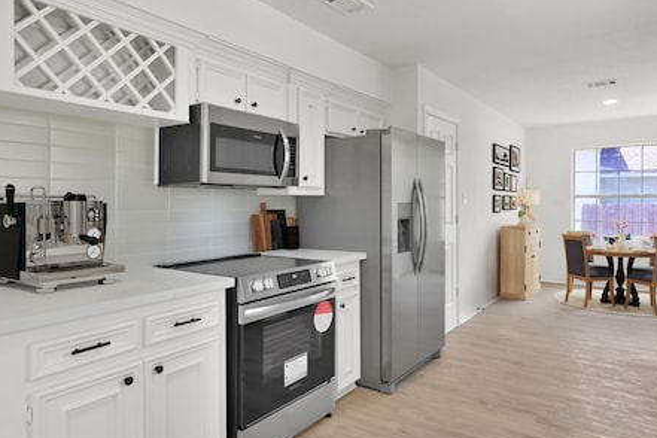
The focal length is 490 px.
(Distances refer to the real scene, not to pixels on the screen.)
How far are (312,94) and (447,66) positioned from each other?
1571 millimetres

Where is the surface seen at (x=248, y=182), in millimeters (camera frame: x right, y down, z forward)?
(-464, -213, 2828)

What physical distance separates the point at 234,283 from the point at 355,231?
132 centimetres

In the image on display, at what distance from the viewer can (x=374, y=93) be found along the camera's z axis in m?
4.16

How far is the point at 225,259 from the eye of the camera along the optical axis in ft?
10.2

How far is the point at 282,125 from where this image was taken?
3063mm

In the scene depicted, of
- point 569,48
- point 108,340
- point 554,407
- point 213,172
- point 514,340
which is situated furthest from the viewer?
point 514,340

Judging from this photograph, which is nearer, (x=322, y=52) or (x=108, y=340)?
(x=108, y=340)

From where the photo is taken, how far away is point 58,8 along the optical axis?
199 centimetres

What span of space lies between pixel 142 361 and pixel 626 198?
7.50 metres

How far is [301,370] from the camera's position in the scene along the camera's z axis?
2736 mm

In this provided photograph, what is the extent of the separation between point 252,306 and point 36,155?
1.21 metres

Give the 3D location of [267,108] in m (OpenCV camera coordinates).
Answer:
(-0.39, -0.71, 3.12)

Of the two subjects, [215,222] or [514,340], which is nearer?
[215,222]

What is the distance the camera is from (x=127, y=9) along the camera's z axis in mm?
2204

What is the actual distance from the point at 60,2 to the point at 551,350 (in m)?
4.31

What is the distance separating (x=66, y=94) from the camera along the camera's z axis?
2.03m

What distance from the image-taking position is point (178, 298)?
2112mm

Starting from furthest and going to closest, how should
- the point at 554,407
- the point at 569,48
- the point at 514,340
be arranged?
the point at 514,340, the point at 569,48, the point at 554,407

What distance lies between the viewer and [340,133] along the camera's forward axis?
12.5 ft

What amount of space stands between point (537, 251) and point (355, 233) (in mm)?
4515

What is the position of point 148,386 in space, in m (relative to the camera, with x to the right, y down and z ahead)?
(-0.73, 0.67, 2.01)

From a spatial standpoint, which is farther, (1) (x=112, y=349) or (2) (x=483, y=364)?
(2) (x=483, y=364)
